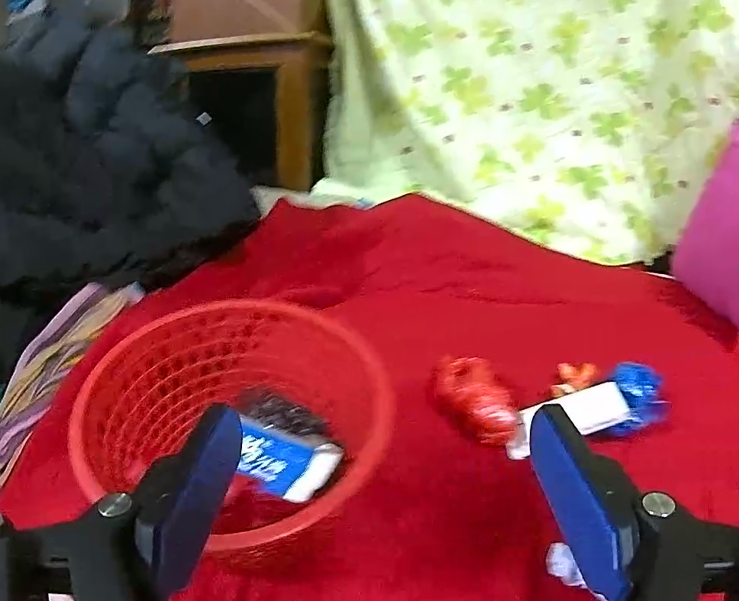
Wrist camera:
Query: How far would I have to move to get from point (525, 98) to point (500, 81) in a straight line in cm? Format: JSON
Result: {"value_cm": 7.8}
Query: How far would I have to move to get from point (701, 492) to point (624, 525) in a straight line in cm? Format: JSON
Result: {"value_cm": 45.4}
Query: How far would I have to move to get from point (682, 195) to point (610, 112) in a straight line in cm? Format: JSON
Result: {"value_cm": 29.0}
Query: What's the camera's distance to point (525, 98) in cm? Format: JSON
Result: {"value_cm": 106.9}
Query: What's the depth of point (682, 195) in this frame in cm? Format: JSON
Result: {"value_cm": 93.1}
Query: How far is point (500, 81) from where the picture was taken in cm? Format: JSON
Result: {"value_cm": 106.5}
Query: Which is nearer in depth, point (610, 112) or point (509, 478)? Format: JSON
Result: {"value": "point (509, 478)"}
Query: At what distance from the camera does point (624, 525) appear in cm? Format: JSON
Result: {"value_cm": 6.5}
